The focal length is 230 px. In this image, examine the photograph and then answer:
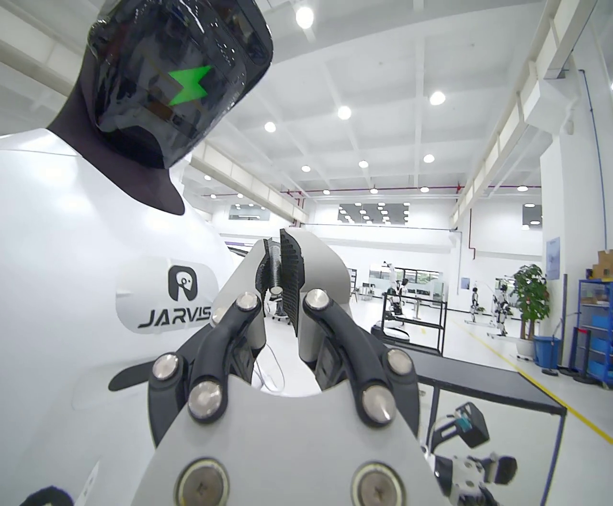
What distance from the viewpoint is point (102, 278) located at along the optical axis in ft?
0.51

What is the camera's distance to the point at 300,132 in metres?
6.08

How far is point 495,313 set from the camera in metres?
4.80

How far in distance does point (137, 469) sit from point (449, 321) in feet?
22.26

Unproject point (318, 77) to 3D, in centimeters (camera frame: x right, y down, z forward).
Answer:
(46.7, -342.3, 459.1)

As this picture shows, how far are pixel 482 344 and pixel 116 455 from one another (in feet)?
17.58

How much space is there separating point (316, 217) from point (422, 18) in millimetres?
5517

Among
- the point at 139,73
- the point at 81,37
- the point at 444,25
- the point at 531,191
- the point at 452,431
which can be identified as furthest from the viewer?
the point at 531,191

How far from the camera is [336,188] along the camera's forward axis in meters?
7.74

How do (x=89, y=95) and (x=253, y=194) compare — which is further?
(x=253, y=194)

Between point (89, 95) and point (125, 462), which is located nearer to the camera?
point (125, 462)

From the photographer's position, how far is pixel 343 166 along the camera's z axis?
690.9cm

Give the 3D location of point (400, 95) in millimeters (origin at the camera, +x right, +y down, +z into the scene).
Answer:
(2201, -3149, 4685)

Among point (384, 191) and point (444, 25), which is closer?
point (444, 25)

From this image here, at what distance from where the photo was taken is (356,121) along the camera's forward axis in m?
5.50

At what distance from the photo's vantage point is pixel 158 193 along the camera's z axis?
9.70 inches

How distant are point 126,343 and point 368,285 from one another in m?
7.08

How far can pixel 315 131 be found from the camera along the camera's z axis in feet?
19.49

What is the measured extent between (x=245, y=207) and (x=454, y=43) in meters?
6.42

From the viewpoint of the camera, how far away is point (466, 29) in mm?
3328

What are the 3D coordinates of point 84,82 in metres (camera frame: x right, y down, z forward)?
(-0.221, -0.171, 0.225)

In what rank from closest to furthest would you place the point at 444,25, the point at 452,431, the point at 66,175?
1. the point at 66,175
2. the point at 452,431
3. the point at 444,25

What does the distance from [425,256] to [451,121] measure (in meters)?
3.52
